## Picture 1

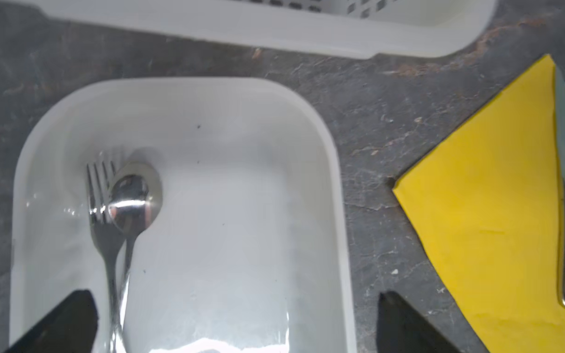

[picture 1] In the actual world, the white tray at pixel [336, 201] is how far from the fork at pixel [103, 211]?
149 millimeters

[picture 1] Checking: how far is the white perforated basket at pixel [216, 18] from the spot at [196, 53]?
106 millimeters

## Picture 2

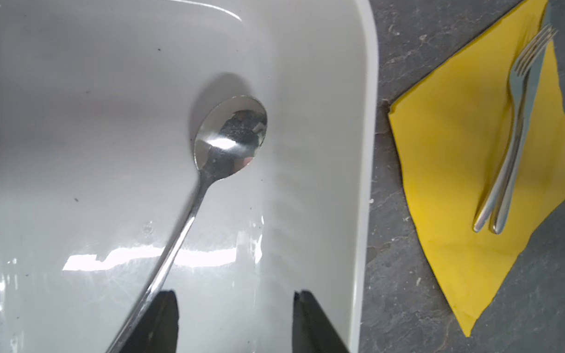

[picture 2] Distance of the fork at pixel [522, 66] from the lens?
288 millimeters

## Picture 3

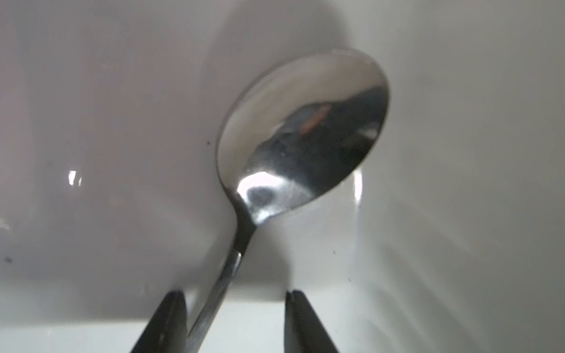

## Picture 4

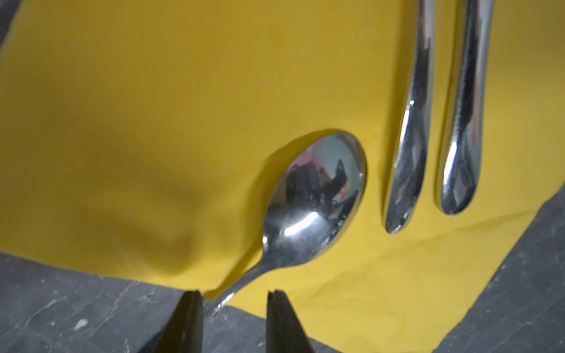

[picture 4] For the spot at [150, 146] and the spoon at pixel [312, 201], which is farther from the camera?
The spoon at pixel [312, 201]

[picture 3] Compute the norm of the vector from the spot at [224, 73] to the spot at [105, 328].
81 millimeters

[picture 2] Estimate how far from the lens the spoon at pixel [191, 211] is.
163 millimeters

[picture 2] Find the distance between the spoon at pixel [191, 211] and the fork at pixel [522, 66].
296 millimeters

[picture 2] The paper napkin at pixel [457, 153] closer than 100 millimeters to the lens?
No

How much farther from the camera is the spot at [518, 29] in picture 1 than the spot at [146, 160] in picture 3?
232 millimeters

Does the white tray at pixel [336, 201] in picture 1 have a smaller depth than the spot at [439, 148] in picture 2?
Yes

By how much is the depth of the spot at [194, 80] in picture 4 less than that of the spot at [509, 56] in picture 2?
199 millimeters

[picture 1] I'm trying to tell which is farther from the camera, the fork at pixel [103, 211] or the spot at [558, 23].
The spot at [558, 23]

